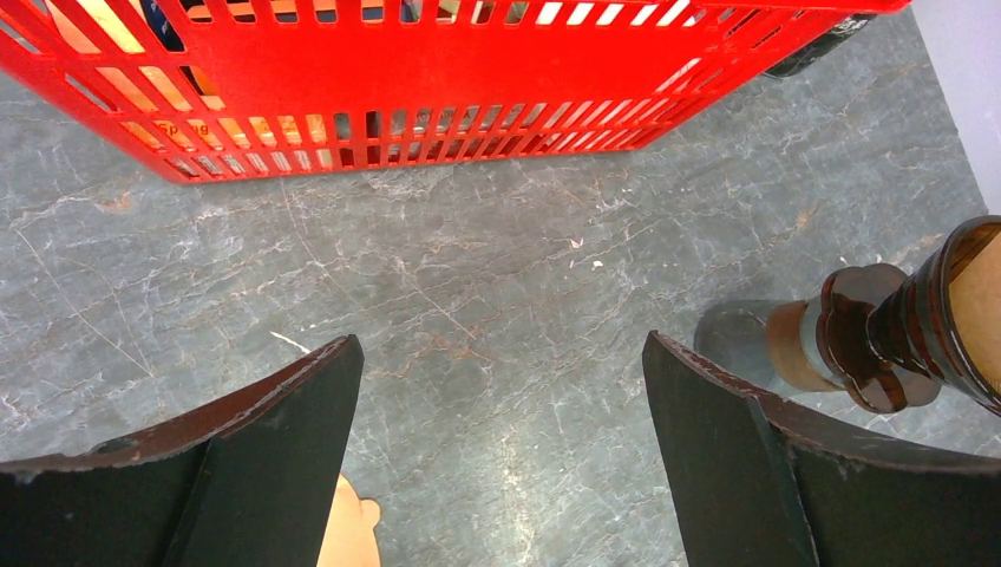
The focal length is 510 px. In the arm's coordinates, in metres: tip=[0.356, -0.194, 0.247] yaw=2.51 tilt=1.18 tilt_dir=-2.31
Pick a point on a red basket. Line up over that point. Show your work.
Red basket: pixel (289, 95)
Going straight down, the gripper lands at: (423, 398)
Gap right in the image: about -0.087 m
Gap up in the image: about 0.139 m
Image right, in the arm's axes = (cos(yaw), sin(yaw)) = (cos(2.51), sin(2.51)) = (-0.807, 0.590)
Image up, in the arm's axes = (-sin(yaw), cos(yaw)) = (-0.590, -0.807)
Move = gap right * image right + gap up * image up = -0.087 * (-0.807, 0.590) + 0.139 * (-0.590, -0.807) = (-0.012, -0.164) m
New position = tip + move = (0.356, -0.194) + (-0.012, -0.164) = (0.344, -0.358) m
Distance to move = sqrt((-0.012)^2 + (-0.164)^2) = 0.164 m
Lined up to begin with (within 0.02 m)? 0.164 >= 0.02, so no
